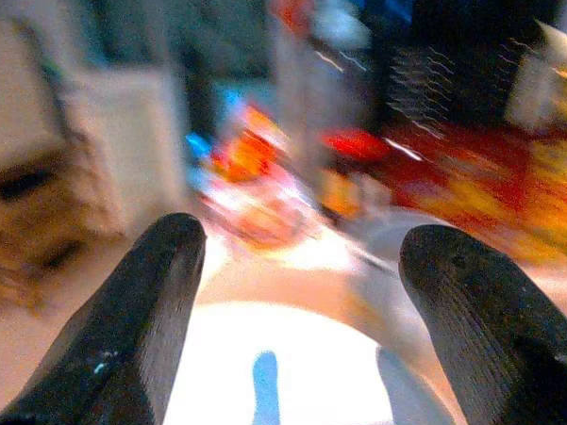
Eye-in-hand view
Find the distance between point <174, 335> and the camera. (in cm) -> 7.5 centimetres, roughly.
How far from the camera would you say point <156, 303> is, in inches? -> About 2.6 inches.
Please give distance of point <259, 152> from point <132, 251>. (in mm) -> Around 310 millimetres.
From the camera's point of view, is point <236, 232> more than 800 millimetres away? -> No
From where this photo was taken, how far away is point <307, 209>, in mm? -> I'd estimate 406 millimetres.
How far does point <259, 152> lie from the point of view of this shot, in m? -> It's 0.380 metres away.
